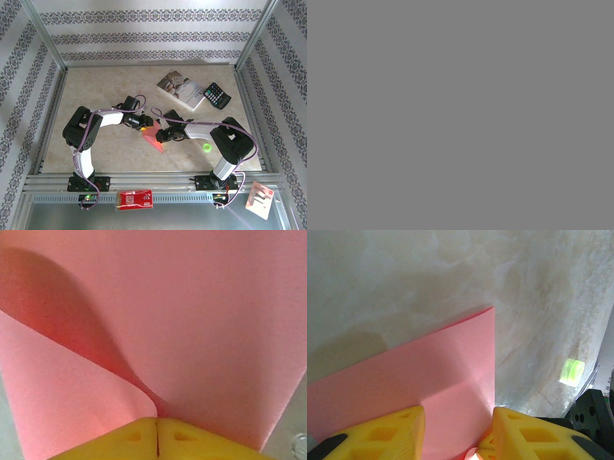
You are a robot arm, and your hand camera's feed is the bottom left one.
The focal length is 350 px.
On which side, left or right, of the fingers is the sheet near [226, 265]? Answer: right
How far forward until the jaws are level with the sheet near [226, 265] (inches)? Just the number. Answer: 0.4
